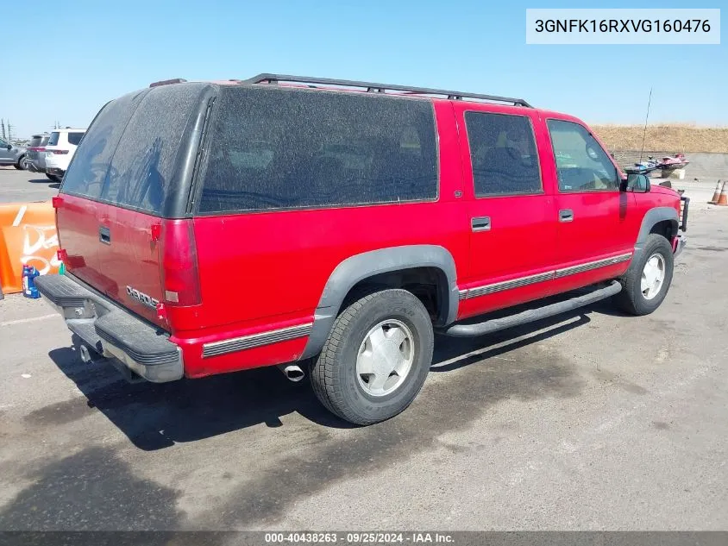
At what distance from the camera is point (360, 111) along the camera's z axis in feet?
11.7

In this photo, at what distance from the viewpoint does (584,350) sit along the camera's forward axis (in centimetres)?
520

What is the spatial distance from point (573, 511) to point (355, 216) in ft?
6.32

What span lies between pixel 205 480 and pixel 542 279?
294 centimetres

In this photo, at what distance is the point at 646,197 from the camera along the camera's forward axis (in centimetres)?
568

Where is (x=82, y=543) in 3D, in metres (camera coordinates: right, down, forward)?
(-1.26, 1.22, 2.65)

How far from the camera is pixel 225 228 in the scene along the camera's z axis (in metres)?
2.92

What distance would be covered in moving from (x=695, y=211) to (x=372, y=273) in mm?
16474

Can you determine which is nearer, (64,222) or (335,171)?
(335,171)

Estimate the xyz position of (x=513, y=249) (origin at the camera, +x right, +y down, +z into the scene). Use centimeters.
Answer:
(110, -17, 435)

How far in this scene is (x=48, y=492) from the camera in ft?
9.94

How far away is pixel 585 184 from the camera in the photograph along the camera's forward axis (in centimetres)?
503

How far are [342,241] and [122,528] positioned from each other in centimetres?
180

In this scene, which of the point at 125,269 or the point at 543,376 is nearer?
the point at 125,269

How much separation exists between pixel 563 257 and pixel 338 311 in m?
2.27

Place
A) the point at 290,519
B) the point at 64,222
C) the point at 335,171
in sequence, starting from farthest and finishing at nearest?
1. the point at 64,222
2. the point at 335,171
3. the point at 290,519

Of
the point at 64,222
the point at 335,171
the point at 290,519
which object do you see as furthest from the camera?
the point at 64,222

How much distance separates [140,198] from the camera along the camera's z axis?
3.13m

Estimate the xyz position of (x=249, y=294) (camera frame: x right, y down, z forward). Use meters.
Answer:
(-0.59, 0.11, 3.04)

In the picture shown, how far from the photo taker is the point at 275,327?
3.19 m

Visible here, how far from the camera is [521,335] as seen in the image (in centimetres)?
559

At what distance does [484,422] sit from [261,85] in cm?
248

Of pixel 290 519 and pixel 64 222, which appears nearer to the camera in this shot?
pixel 290 519
